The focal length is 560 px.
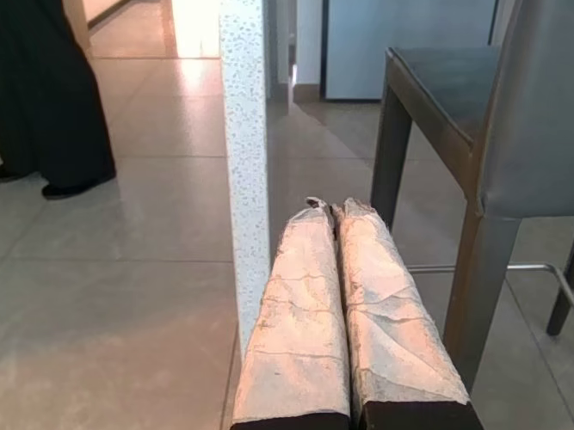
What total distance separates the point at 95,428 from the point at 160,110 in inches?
61.90

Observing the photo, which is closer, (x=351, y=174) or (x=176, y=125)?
(x=351, y=174)

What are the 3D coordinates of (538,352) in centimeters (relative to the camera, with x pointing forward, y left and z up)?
(110.1, -50.0, -27.4)

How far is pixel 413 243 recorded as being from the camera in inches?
56.63

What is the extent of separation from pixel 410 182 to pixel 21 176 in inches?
47.80

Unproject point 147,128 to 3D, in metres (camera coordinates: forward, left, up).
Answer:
(2.119, 0.520, 0.321)

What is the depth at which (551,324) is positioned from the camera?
1131 millimetres

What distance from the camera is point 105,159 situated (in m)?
1.714

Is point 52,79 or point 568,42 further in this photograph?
point 52,79

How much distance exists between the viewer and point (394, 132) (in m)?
0.875

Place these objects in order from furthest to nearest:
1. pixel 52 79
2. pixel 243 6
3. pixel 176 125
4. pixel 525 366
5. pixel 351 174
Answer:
pixel 176 125, pixel 351 174, pixel 52 79, pixel 525 366, pixel 243 6

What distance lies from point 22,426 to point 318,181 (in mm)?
1082

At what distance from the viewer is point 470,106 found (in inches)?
23.89

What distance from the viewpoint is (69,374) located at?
103.7cm

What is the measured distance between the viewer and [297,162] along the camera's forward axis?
73.53 inches

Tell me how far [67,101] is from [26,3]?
0.259 metres

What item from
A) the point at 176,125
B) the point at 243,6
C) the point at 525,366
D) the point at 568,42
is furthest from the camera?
the point at 176,125

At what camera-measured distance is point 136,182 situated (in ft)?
5.735

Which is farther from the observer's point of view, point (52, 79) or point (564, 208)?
point (52, 79)

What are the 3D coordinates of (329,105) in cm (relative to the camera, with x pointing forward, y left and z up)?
(231.4, -17.1, 44.2)

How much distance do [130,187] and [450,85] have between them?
4.063 ft

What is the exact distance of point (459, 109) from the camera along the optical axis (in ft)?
1.976

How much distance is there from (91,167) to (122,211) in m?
0.202
